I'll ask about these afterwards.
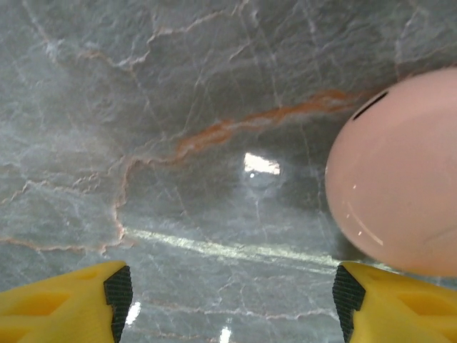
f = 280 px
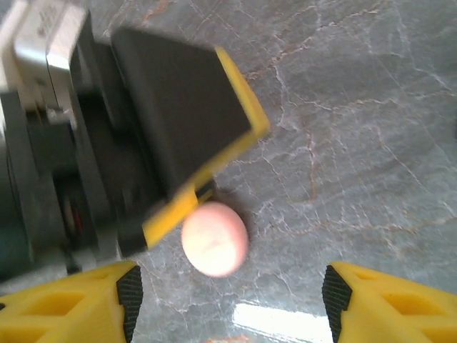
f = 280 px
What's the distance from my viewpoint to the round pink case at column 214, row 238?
The round pink case at column 214, row 238 sits about 0.18 meters away.

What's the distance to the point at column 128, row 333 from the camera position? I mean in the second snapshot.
I'd say 0.08 meters.

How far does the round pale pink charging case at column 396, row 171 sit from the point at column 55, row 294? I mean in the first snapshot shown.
It's about 0.09 meters.

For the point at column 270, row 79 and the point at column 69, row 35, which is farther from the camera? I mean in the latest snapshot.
The point at column 270, row 79, it's more distant.

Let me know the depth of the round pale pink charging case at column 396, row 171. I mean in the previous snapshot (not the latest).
Roughly 0.06 meters.

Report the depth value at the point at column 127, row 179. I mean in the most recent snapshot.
I'd say 0.08 meters.

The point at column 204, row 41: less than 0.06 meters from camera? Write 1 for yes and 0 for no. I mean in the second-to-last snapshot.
0

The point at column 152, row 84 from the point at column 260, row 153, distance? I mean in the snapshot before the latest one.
0.04 meters or so.

